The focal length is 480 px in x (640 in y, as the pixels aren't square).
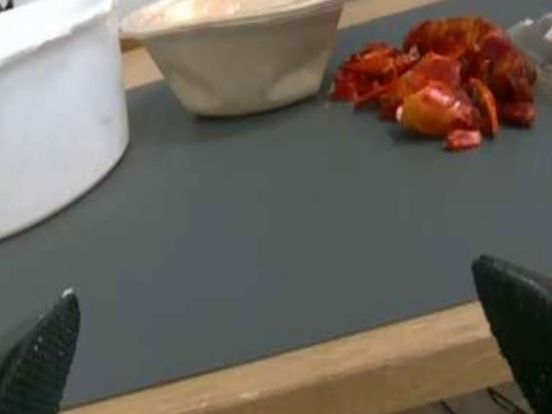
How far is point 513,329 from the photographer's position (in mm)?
109

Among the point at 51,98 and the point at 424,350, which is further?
the point at 51,98

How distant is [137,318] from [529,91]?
0.895ft

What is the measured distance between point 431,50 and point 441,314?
0.703 feet

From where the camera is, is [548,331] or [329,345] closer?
[548,331]

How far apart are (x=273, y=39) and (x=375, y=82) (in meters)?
0.087

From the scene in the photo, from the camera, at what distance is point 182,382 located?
0.214 m

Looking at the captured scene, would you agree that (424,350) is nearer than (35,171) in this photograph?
Yes

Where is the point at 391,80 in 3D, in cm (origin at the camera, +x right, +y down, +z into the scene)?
(8.5, -7.0, 37.0)

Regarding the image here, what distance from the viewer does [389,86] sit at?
1.190ft

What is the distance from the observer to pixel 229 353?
0.220 metres

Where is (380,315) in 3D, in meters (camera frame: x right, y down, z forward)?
(0.049, 0.039, 0.226)

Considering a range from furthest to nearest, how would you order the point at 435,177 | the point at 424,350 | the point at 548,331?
the point at 435,177 > the point at 424,350 > the point at 548,331

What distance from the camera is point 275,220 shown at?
0.295m

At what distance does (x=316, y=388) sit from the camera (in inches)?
8.30

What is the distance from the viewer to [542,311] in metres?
0.099

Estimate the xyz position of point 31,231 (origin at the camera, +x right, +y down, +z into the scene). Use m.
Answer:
(-0.182, 0.013, 0.338)

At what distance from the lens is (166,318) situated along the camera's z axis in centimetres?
24.4

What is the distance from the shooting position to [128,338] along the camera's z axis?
0.236 metres

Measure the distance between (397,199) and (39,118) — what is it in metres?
0.239

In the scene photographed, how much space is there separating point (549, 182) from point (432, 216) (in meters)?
0.066

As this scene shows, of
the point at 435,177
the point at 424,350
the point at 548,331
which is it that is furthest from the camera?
the point at 435,177

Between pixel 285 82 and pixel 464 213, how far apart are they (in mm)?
178
